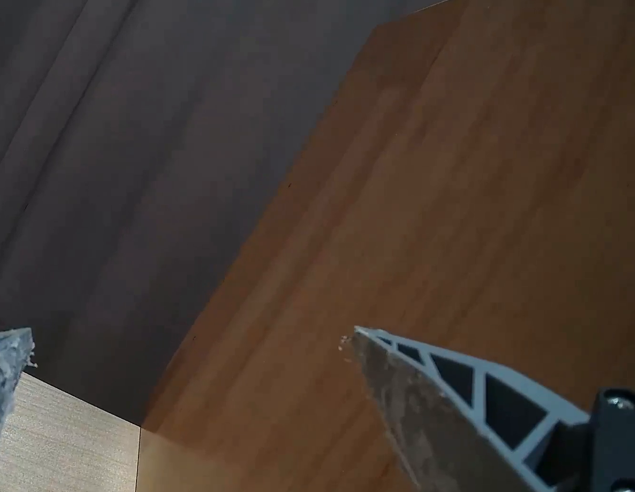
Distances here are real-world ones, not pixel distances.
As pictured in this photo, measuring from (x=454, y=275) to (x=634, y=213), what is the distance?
6.2cm

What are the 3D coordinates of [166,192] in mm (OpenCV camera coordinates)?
(-290, -103, 881)

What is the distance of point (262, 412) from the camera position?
23.2 cm

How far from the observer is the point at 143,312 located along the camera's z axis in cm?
92.4

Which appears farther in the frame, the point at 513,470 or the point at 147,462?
the point at 147,462

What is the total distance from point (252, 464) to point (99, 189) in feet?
2.493

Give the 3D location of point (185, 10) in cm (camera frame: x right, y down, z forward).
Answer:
(-23.5, -45.0, 81.1)

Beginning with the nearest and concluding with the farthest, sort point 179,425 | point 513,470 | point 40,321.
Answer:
point 513,470 < point 179,425 < point 40,321

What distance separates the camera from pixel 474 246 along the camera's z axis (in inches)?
6.67

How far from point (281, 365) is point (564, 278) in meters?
0.146

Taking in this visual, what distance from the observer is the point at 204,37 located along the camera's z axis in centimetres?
83.6

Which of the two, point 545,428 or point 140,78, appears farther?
point 140,78

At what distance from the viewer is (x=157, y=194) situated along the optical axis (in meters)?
0.876

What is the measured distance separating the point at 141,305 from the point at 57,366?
0.229 m

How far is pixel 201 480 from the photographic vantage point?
24.6 cm

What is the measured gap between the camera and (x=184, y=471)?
269 mm

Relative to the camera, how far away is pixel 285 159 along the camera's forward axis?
950 millimetres

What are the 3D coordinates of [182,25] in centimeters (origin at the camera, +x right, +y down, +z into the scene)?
(-24.3, -42.1, 81.6)

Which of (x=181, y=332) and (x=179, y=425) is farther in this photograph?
(x=181, y=332)

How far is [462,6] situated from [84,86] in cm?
74.4

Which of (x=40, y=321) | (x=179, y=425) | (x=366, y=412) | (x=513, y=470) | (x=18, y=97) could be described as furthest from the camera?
(x=40, y=321)

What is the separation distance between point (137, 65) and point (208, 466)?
2.540 feet

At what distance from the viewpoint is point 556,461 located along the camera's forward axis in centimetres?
7.5
